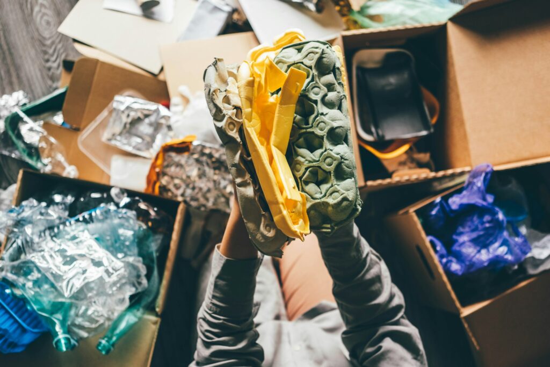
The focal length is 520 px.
Prompt: What distance separates the corrugated cardboard at (94, 100) from the camera? Tell me briefly.
Response: 110.3 cm, roughly.

Prompt: Can you tell whether the foil wrapper at (197, 177) is broader than 7 cm? Answer yes or no.
Response: Yes.

Prompt: I'm wondering whether the crumpled blue plastic at (473, 229) is less wide than 30 cm. Answer yes or no.
Response: Yes.

Prompt: Edge to edge, how wide is the clear plastic packaging at (97, 135)? Tell me briefly.
Response: 15.3 cm wide.

